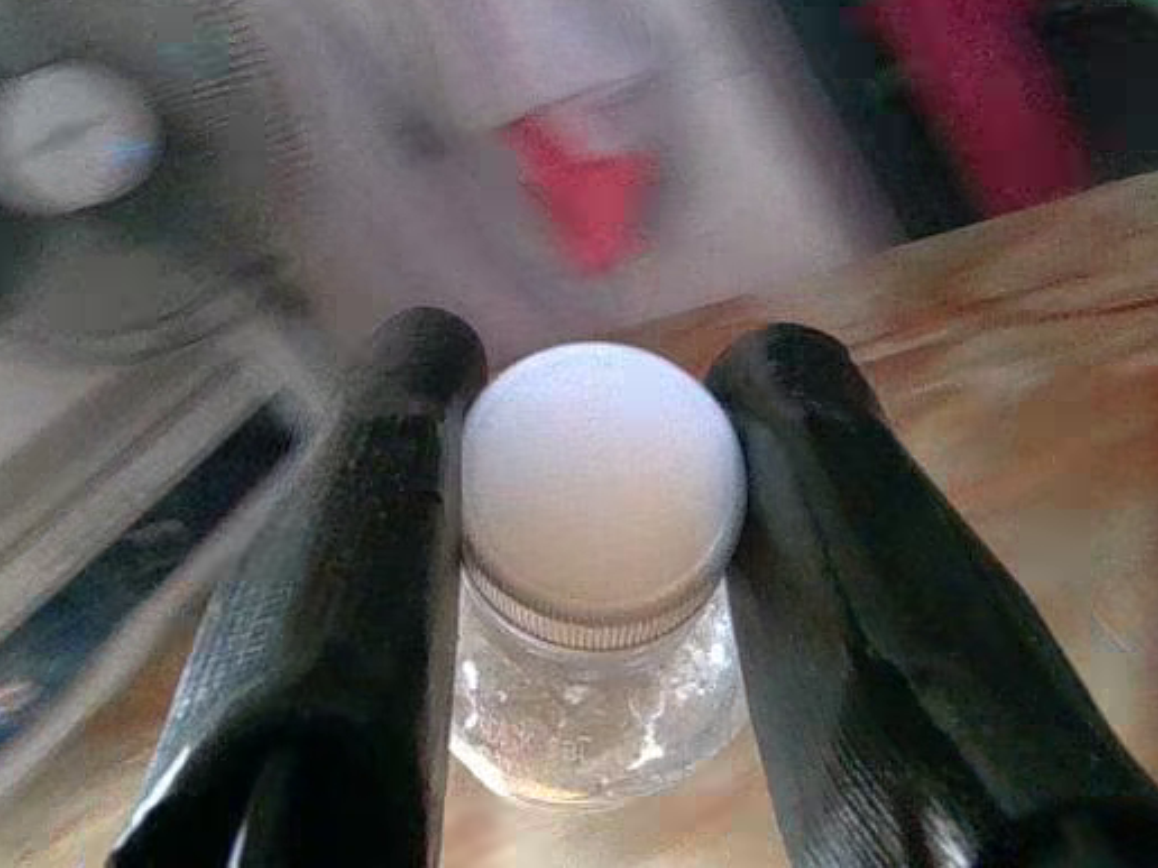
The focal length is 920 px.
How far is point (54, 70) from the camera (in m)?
0.774
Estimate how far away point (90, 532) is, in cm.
99.3
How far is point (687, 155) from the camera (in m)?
0.851
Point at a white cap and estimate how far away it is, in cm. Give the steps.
Pixel: (602, 474)
Edges: (603, 344), (603, 649)
Span in pixels = 649 - 344 = 305 px
Physical span ~ 2.9 cm
Depth = focal length * physical span / span in pixels = 920 * 2.9 / 305 = 8.7 cm
